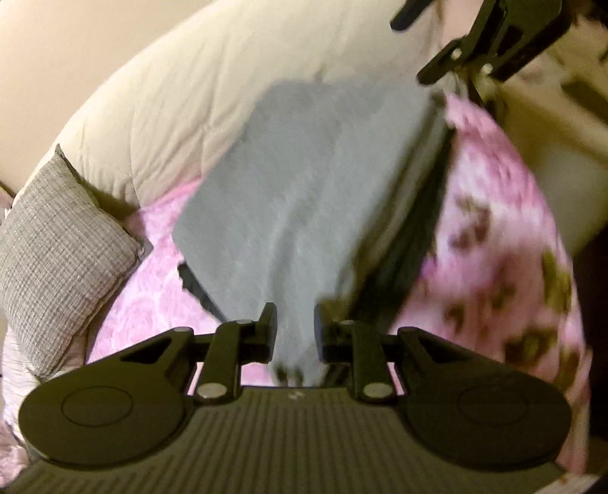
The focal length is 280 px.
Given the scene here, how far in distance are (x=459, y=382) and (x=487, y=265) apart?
0.735 ft

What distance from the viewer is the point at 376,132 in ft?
0.84

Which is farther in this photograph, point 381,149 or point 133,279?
point 133,279

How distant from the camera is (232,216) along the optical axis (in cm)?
31.5

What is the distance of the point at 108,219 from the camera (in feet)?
1.62

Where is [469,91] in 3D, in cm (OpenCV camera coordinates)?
(31.9, -29.7, 39.9)

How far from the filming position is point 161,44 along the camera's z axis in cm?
36.2

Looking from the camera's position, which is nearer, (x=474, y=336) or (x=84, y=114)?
(x=474, y=336)

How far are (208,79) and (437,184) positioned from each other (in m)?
0.36

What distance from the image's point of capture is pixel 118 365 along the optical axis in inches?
2.61

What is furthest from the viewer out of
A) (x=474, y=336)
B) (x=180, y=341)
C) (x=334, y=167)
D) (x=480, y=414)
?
(x=334, y=167)

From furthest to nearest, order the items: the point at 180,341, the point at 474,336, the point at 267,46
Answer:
1. the point at 267,46
2. the point at 474,336
3. the point at 180,341

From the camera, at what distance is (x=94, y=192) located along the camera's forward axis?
21.16 inches

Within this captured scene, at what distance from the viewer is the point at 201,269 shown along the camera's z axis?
32.0 centimetres

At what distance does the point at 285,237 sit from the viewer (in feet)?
0.87

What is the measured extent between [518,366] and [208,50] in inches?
21.90

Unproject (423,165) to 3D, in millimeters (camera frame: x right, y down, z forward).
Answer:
(117, -80, 243)

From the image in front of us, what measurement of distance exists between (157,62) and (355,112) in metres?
0.36

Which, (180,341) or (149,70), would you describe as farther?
(149,70)

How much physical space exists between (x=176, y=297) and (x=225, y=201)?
0.626 ft

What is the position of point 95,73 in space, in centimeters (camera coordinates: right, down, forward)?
(-51.8, -45.4, 48.0)

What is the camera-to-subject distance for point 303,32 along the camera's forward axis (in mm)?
316

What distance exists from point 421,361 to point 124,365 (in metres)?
0.09
